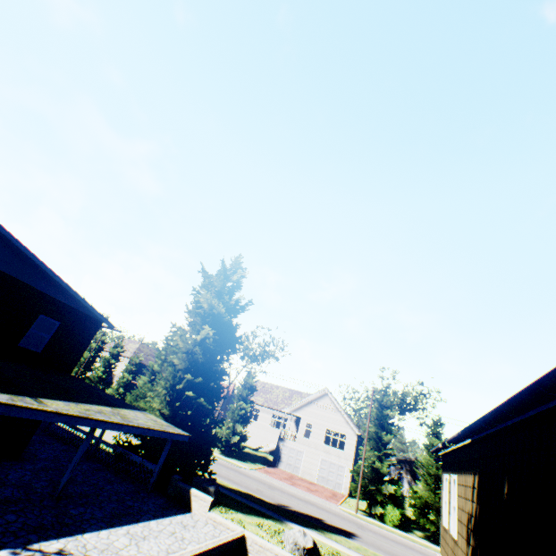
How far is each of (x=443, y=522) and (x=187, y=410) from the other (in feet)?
46.9

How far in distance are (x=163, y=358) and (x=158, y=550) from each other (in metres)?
11.5

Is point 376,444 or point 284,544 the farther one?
point 376,444

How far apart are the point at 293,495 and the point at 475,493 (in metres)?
24.9

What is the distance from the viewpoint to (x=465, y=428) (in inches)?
243

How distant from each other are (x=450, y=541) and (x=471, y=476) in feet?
12.5

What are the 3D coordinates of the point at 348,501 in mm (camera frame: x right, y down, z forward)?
(7953, 25470, 32568)

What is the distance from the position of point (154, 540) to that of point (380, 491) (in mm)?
26274

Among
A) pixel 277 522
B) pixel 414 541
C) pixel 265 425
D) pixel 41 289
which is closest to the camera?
pixel 41 289

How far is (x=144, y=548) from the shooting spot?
31.9 feet

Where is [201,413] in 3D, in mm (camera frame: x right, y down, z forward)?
(-4950, 8825, 18576)

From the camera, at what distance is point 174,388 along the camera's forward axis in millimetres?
17938

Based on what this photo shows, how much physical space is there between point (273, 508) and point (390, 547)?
8744 millimetres

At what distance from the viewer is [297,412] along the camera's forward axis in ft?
134

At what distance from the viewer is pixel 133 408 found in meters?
15.4

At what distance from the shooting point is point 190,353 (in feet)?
61.6

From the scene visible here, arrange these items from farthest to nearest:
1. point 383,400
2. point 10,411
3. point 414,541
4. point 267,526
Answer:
point 383,400 → point 414,541 → point 267,526 → point 10,411

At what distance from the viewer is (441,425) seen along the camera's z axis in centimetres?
3071

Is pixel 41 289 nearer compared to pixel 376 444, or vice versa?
pixel 41 289

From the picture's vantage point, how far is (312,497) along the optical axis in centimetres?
2834

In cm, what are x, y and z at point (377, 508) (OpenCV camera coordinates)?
(959, 2229, 2760)

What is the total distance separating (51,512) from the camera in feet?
32.7

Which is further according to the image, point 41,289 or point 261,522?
point 261,522
